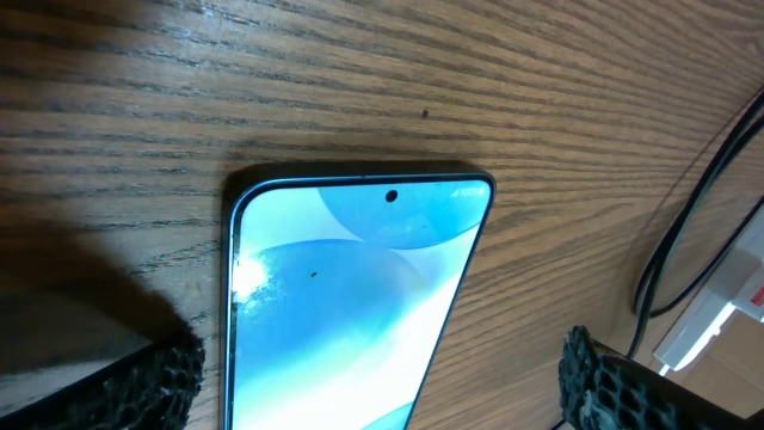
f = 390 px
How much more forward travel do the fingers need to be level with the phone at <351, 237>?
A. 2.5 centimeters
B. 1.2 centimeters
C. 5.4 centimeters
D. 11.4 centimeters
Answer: B
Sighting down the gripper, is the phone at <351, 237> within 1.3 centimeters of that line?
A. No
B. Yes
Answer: A
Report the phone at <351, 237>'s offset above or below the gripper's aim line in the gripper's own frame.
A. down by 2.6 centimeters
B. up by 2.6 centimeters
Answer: B
